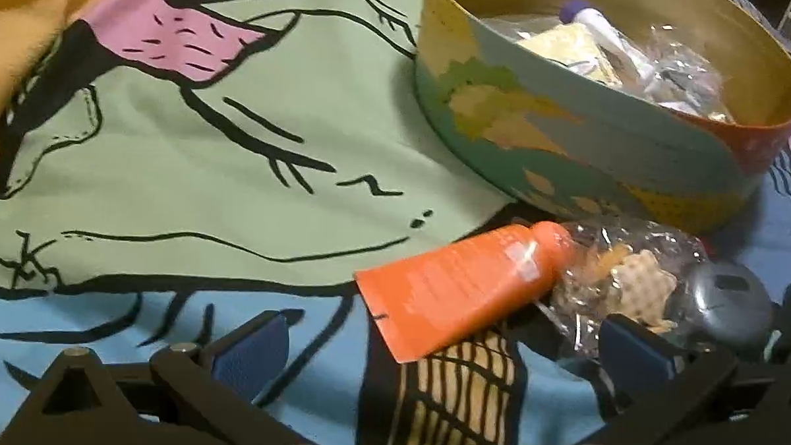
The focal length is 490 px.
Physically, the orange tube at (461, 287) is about 8.9 cm in length.
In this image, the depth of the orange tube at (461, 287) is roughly 20.3 cm.
